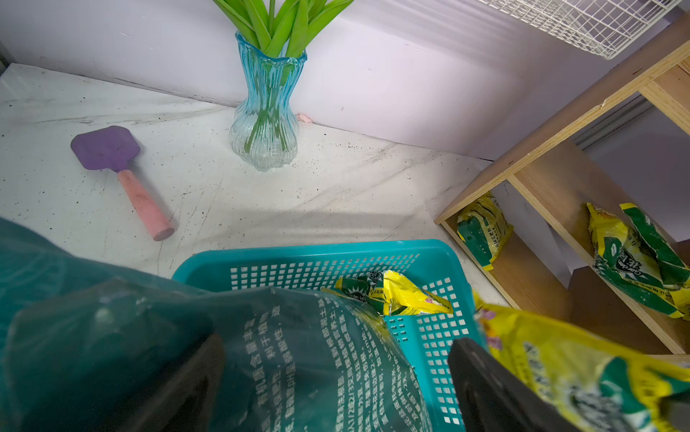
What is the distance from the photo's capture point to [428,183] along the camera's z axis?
1.834 ft

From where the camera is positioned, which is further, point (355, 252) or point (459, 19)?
point (459, 19)

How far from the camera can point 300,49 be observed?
276 millimetres

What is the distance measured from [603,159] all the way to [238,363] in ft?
2.96

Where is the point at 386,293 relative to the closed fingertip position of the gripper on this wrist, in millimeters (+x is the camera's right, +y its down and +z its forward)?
(58, 44, 209)

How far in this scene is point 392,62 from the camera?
418mm

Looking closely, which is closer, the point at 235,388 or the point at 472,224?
the point at 235,388

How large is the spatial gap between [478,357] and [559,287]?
24.11 inches

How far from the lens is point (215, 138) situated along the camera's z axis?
1.412 ft

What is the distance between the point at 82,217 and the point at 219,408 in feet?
1.24

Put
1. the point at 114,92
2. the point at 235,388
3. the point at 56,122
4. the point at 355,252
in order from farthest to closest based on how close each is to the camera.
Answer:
the point at 114,92, the point at 56,122, the point at 355,252, the point at 235,388

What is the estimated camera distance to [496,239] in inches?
18.89

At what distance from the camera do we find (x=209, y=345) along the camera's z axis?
0.08m

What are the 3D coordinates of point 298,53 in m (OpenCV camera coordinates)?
(-0.048, -0.172, 0.279)

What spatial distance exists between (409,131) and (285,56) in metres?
0.36

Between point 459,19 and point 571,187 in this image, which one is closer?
point 459,19

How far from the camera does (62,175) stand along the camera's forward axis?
329 millimetres

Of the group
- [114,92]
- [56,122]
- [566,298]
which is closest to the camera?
[56,122]

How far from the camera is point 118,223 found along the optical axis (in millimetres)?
325

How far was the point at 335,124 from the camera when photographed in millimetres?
526

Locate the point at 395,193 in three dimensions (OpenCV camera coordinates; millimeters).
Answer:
(117, -39, 512)

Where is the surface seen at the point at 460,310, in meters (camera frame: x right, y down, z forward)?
(0.164, 0.123, 0.328)

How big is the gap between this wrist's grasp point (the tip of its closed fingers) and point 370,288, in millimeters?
231

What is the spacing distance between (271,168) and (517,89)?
1.653 ft

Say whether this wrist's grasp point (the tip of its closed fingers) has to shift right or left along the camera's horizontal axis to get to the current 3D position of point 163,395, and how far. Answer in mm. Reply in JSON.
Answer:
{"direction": "left", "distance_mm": 46}

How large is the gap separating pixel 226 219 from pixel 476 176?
58.7 cm

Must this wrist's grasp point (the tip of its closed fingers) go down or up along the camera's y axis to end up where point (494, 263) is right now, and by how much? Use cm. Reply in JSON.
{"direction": "down", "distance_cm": 4.4}
